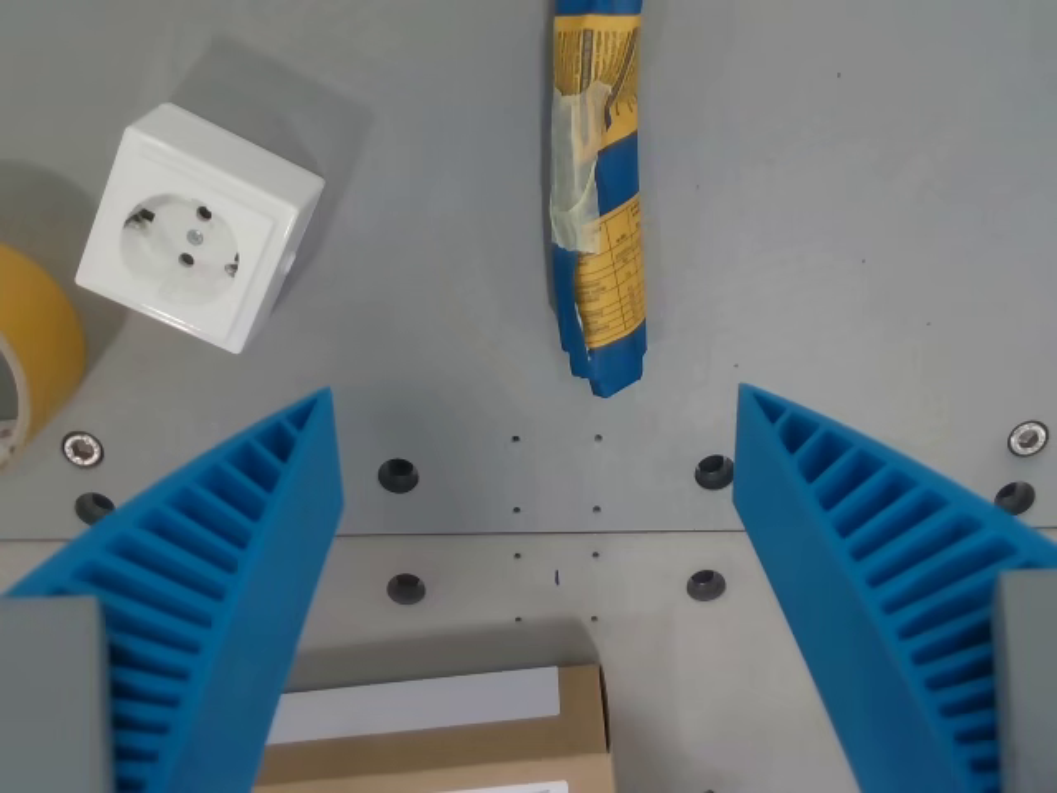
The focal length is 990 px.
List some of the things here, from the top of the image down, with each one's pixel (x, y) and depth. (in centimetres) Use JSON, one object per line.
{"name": "white power socket", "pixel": [199, 228], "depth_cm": 35.7}
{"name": "blue and yellow packet", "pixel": [600, 284], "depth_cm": 36.7}
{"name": "yellow tape roll", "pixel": [42, 339], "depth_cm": 37.8}
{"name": "cardboard box", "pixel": [567, 750], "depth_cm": 42.8}

